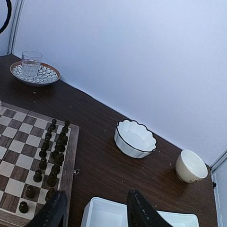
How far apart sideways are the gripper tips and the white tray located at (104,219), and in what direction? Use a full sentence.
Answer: The lateral move that lines the hand up with the white tray located at (104,219) is 1.7cm to the right.
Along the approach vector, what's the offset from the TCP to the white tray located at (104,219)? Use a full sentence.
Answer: To be level with the white tray located at (104,219), the gripper must still advance 9.5cm.
